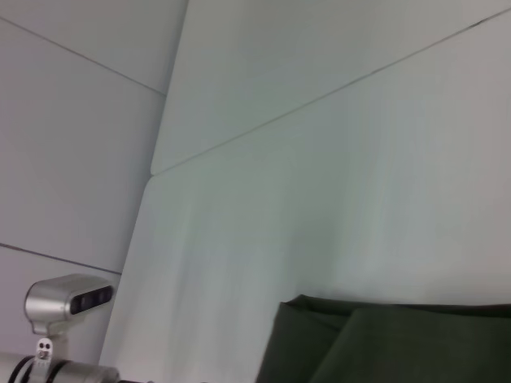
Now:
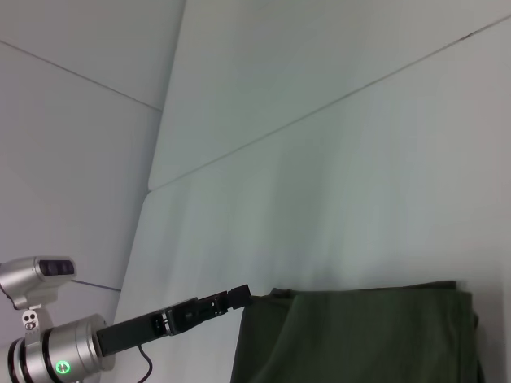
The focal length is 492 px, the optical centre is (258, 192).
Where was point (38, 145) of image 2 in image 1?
[41, 126]
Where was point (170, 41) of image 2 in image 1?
[175, 24]
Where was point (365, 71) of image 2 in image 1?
[375, 59]
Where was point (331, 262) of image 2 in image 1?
[335, 249]
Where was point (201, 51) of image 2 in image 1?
[207, 36]
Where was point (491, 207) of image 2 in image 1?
[501, 198]
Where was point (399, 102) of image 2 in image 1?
[409, 91]
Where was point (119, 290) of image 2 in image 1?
[119, 274]
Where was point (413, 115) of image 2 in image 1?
[423, 104]
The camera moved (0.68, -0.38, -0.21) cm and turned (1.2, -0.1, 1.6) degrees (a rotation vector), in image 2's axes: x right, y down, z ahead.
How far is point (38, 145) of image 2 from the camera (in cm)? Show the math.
Same point in image 1: (41, 126)
Lens distortion: small
Corrected for the turn = (41, 126) rotated by (-1.2, 0.1, -1.6) degrees = (41, 143)
Disparity in x = 41 − 38 = 3 px, too small to triangulate
Depth by eye ≈ 94.6 cm
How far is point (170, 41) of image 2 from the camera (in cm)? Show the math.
Same point in image 1: (175, 24)
Lens distortion: small
Corrected for the turn = (175, 24) rotated by (-1.2, 0.1, -1.6) degrees = (172, 38)
Disparity in y = 38 − 41 = -3 px, too small to triangulate
Depth by eye ≈ 115.4 cm
